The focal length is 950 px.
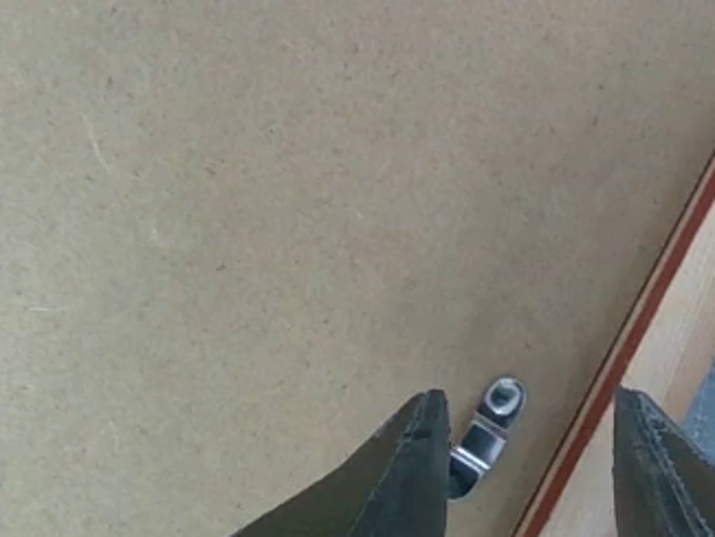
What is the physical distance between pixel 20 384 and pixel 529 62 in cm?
9.9

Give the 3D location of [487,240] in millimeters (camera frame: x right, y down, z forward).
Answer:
(23, -5, 167)

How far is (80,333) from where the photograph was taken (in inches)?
6.46

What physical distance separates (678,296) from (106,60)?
4.04 inches

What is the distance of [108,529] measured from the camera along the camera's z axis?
6.66 inches

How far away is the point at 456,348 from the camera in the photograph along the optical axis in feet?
0.555

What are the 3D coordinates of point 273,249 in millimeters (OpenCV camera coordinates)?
(-13, -3, 165)

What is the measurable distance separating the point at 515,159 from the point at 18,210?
8.0 cm

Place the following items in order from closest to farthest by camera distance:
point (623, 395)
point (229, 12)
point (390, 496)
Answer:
point (390, 496) < point (623, 395) < point (229, 12)

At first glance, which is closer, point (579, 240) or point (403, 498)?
point (403, 498)

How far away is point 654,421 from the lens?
120mm

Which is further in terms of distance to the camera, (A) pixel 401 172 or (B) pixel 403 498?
(A) pixel 401 172

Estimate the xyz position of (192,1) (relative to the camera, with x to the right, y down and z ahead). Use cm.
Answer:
(-2.5, -4.2, 15.7)

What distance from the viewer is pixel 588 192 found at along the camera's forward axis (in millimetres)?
167

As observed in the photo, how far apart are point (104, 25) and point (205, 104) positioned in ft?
0.061

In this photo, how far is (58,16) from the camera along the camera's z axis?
0.511ft

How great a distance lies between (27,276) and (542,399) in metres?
0.088

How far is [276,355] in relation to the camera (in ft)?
0.550

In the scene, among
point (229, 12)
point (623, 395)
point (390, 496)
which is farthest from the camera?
point (229, 12)

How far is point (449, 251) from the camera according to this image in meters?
0.167

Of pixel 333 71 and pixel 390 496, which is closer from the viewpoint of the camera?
pixel 390 496

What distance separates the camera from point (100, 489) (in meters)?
0.168

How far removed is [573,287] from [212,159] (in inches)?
2.57
